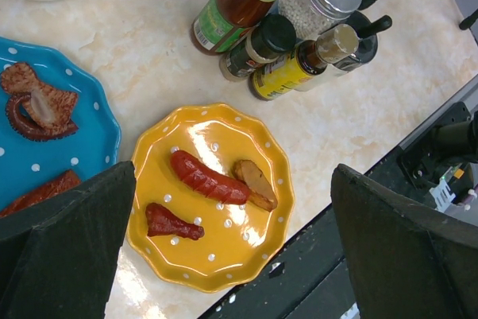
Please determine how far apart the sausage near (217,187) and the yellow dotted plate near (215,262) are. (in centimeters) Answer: They're about 9 cm apart.
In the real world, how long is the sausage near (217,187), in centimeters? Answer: I make the sausage near (217,187) about 9 cm.
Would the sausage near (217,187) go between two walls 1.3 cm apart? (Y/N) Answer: N
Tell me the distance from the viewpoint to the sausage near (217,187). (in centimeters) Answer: The depth is 35 cm.
